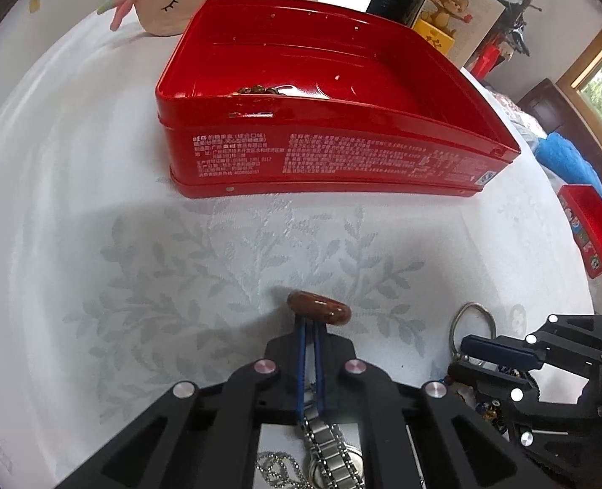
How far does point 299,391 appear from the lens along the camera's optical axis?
0.070 m

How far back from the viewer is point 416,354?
0.128 metres

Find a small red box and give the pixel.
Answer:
(592, 230)

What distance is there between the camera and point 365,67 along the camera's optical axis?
25.8cm

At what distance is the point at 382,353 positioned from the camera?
12.5cm

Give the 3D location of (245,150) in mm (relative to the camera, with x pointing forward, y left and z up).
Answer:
(114, 26, 44)

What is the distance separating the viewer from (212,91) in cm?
18.0

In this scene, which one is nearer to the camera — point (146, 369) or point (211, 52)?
point (146, 369)

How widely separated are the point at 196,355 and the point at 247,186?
0.303 ft

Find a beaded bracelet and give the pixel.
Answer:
(261, 90)

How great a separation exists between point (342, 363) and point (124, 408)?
10.9 cm

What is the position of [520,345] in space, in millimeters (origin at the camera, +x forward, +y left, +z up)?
(106, -133, -60)

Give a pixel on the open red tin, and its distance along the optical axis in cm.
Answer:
(331, 155), 12.8 cm

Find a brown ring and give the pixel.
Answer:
[319, 308]

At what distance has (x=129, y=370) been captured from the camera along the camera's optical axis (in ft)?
0.311

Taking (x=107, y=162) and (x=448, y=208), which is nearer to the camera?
(x=107, y=162)

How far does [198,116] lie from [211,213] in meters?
0.060

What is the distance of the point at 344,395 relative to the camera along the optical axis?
0.070m

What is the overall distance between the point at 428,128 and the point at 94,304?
7.88 inches

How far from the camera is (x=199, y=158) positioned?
11.1cm

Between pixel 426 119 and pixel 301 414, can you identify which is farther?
pixel 426 119
